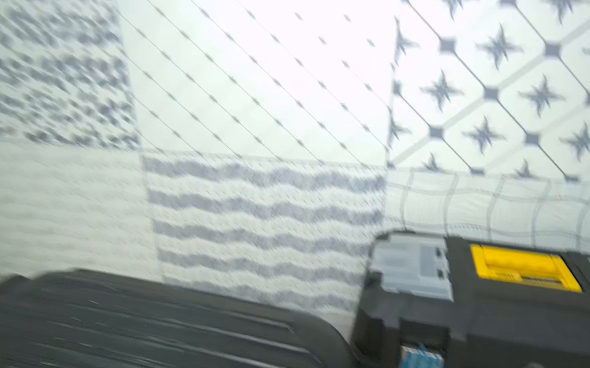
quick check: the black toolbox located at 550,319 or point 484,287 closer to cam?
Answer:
black toolbox located at 550,319
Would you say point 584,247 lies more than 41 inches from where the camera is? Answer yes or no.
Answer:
no
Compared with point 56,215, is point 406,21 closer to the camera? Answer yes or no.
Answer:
yes
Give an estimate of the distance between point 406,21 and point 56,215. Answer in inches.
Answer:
26.5
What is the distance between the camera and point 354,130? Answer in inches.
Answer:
19.4
